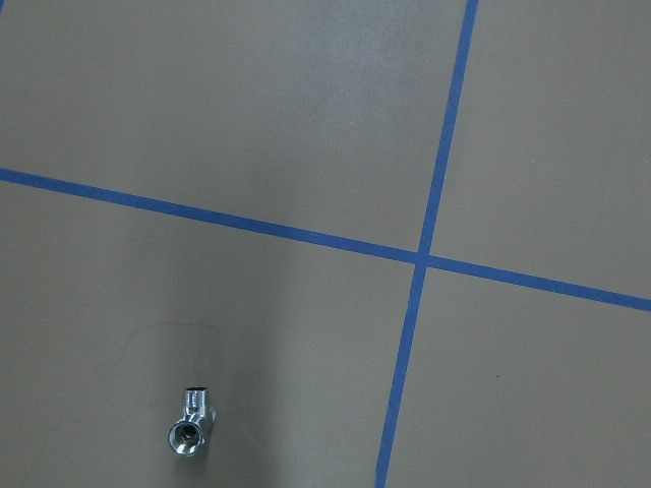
Estimate the distance between the camera and the point at (205, 166). In centimetres, please. Roughly is fine. Spell it out.
forty centimetres
Based on this photo, what's the distance between the point at (543, 111) and the point at (80, 71)? In centimetres, please. Roughly is fine. Spell it out.
forty centimetres
How far does the camera sit from the point at (80, 71)? In centimetres, please. Roughly is fine. Spell it out.
forty centimetres
Guess how far the point at (454, 180) is from the lens. In centimetres, please. Roughly is fine. Spell it out.
forty-one centimetres
i need the depth for the point at (543, 111)
In centimetres, please. Roughly is fine. Spell it out.
forty-one centimetres
What's the distance to the point at (374, 421) from the camera position? In centimetres, please. Roughly is fine. Spell it out.
thirty-nine centimetres
